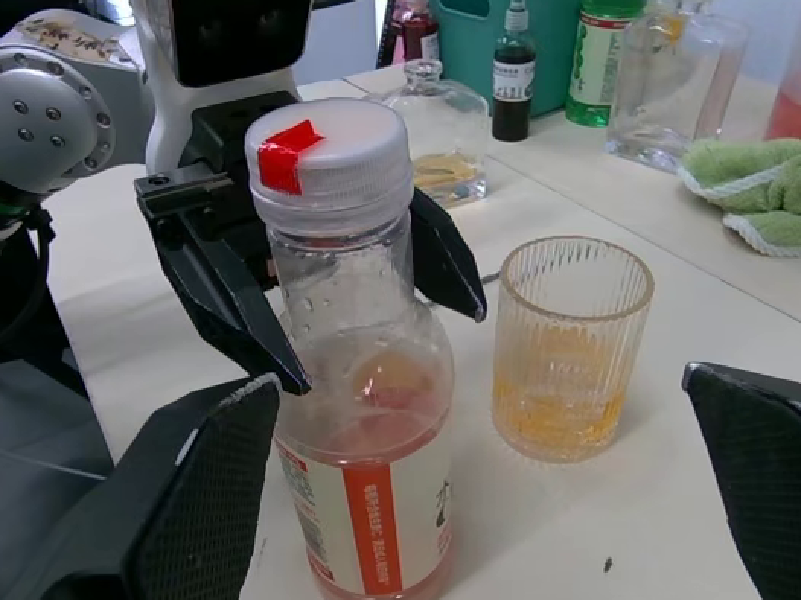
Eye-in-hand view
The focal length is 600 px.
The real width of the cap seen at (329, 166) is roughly 0.036 meters.
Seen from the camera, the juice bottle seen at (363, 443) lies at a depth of 0.173 meters.
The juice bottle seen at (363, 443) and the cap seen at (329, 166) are 0.081 meters apart.
